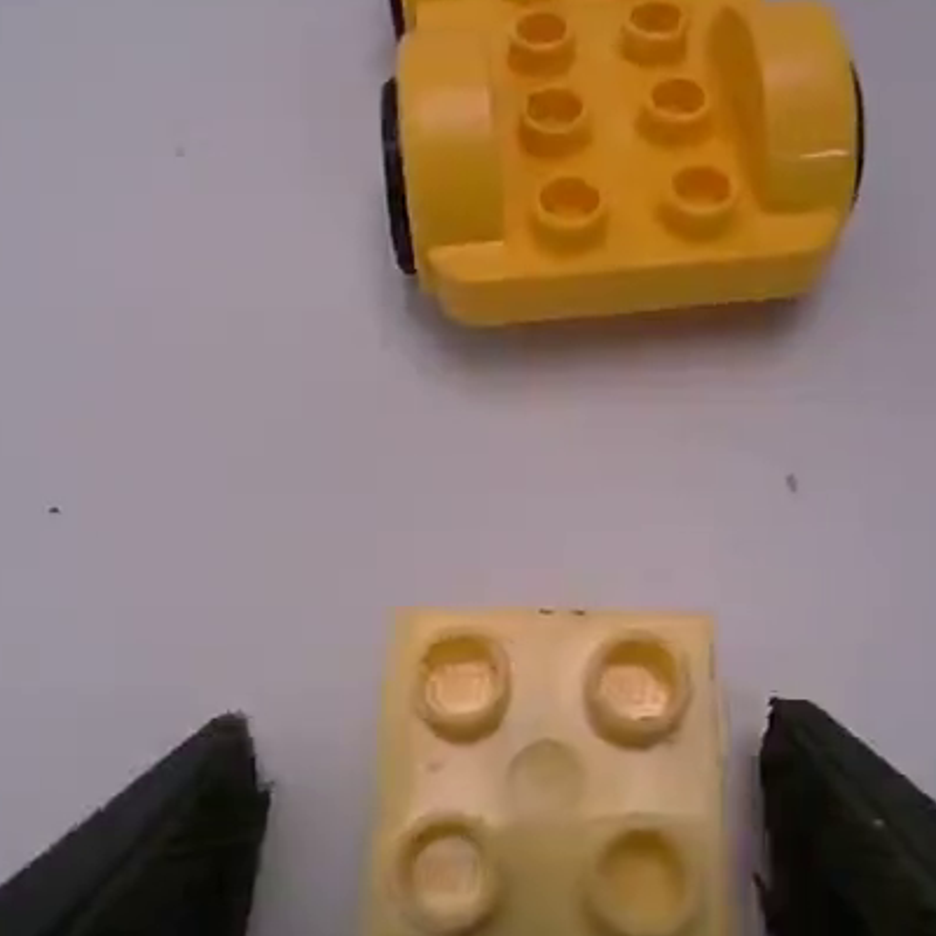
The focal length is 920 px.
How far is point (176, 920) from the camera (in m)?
0.074
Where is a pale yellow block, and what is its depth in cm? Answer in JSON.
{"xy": [544, 864], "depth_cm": 8.0}
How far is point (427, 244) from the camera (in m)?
0.116
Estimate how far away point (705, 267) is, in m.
0.113
